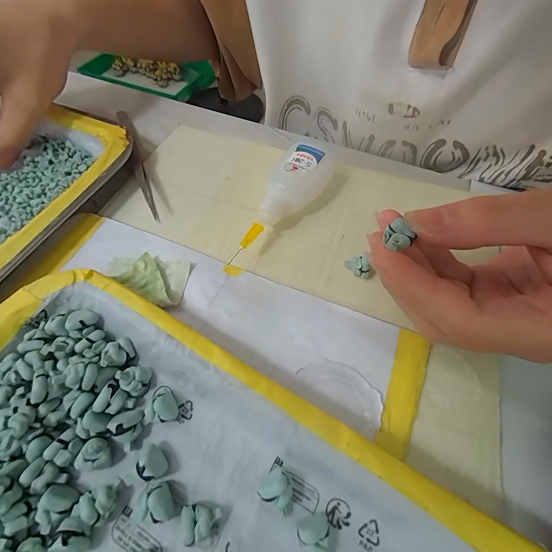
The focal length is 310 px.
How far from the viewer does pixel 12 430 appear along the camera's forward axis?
119 mm

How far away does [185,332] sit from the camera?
136mm

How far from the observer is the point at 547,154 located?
0.184 meters

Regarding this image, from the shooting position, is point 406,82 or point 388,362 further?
point 406,82

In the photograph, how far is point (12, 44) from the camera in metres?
0.189

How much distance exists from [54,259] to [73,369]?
8.4 centimetres

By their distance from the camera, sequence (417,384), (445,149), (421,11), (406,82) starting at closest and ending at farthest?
(417,384), (421,11), (406,82), (445,149)

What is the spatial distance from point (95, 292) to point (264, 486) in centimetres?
11.1

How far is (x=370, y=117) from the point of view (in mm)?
218

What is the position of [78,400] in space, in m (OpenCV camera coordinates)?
(-0.081, 0.051, 0.129)

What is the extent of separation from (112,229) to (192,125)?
121mm

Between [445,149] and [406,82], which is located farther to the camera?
[445,149]

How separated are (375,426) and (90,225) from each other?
192 mm

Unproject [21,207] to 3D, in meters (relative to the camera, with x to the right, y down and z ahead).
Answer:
(-0.163, -0.044, 0.202)

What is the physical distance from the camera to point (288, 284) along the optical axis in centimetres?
17.5

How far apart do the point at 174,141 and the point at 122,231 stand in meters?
0.098

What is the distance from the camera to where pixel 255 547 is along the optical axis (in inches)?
4.44

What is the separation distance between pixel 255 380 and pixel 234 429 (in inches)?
0.96

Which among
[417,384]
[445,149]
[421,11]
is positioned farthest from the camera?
[445,149]

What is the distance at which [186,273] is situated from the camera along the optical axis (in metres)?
0.173

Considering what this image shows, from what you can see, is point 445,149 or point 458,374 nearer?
point 458,374

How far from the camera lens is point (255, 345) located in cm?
15.3

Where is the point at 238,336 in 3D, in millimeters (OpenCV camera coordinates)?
(-18, 30, 155)
